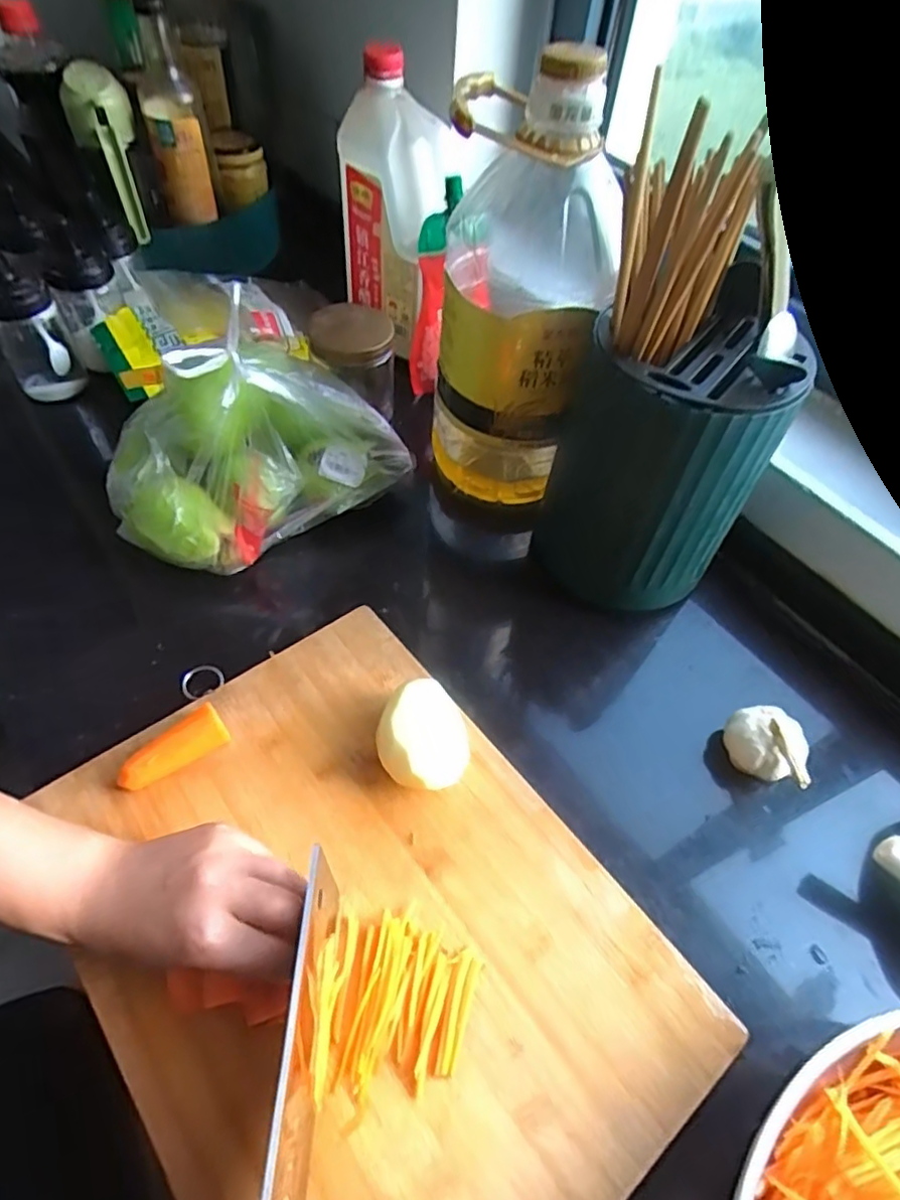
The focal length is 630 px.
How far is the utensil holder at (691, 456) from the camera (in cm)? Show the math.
Endpoints: (756, 262), (564, 591)
Physical span ≈ 29.9 cm
Apparent span = √((756 − 564)² + (591 − 262)²) = 381 px
Distance = focal length × physical span ÷ apparent span = 630 × 29.9 ÷ 381 = 49.4 cm
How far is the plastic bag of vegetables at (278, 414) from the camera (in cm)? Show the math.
Endpoints: (328, 368), (154, 557)
Physical span ≈ 21.0 cm
Apparent span = √((328 − 154)² + (557 − 368)²) = 257 px
Distance = focal length × physical span ÷ apparent span = 630 × 21.0 ÷ 257 = 51.5 cm
